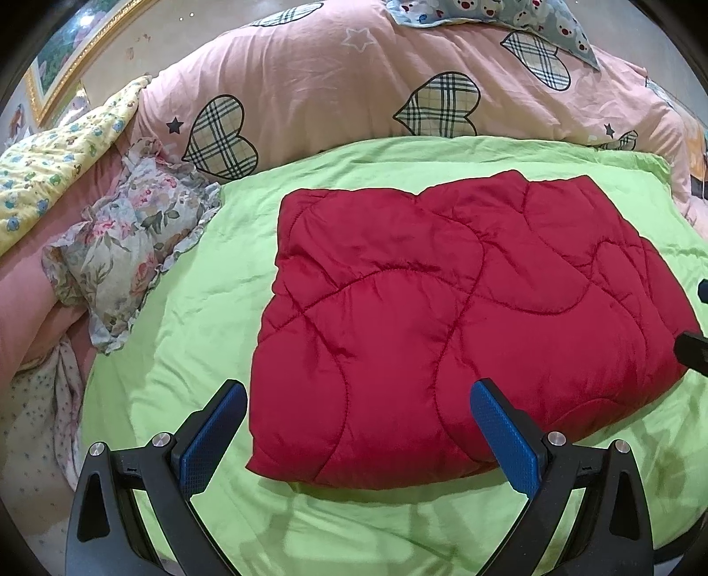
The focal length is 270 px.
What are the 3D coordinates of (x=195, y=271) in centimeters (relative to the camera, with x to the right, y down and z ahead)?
(-30.6, -5.3, 45.1)

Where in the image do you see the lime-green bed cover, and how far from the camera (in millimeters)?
(186, 319), 385 millimeters

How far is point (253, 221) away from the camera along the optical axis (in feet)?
1.592

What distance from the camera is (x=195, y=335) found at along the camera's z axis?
360mm

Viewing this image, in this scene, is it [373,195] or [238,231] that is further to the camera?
[238,231]

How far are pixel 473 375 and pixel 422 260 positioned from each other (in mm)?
107

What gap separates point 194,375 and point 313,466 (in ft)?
0.785

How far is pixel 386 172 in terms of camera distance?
48.1cm

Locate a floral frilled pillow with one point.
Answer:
(119, 247)

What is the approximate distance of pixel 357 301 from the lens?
0.227 m

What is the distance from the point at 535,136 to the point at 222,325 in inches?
29.46

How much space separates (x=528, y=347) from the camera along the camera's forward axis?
168mm

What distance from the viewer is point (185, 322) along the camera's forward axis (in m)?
0.382

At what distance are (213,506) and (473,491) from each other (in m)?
0.272

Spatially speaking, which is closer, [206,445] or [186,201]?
[206,445]

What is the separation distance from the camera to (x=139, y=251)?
40.3 cm

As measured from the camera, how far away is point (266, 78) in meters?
0.383

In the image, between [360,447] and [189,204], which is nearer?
[360,447]

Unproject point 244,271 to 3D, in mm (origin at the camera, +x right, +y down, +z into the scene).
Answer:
(-186, -47, 421)

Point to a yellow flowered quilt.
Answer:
[53,155]
